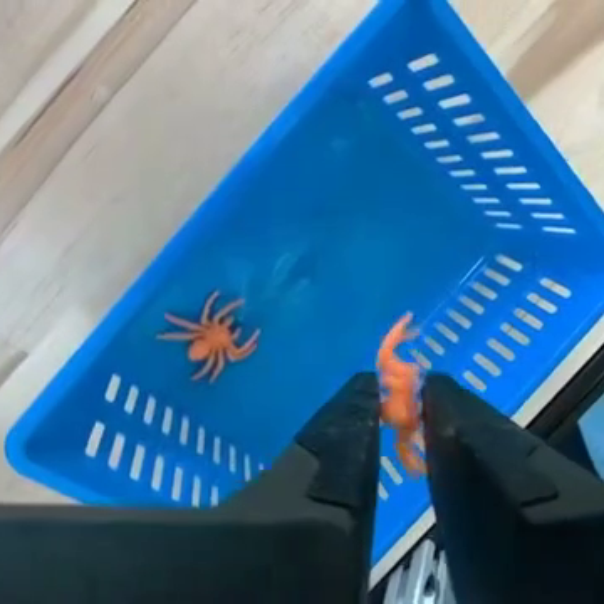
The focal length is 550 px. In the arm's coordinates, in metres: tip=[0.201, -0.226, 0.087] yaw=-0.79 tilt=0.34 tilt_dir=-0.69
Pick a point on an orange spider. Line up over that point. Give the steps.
Orange spider: at (212, 346)
Going straight down, the gripper lands at: (296, 281)
Error right in the picture: about -0.031 m
Error up in the picture: about -0.021 m
Picture right, in the arm's axes = (cos(yaw), sin(yaw)) = (cos(-0.79), sin(-0.79)) = (0.704, -0.710)
Picture up, in the arm's axes = (-sin(yaw), cos(yaw)) = (0.710, 0.704)
Move = error right * picture right + error up * picture up = -0.031 * (0.704, -0.710) + (-0.021) * (0.710, 0.704) = (-0.037, 0.007) m
New position = tip + move = (0.201, -0.226) + (-0.037, 0.007) = (0.164, -0.219) m
Length of the move = sqrt((-0.037)^2 + 0.007^2) = 0.038 m
Already lined up (within 0.02 m)? 0.038 >= 0.02, so no
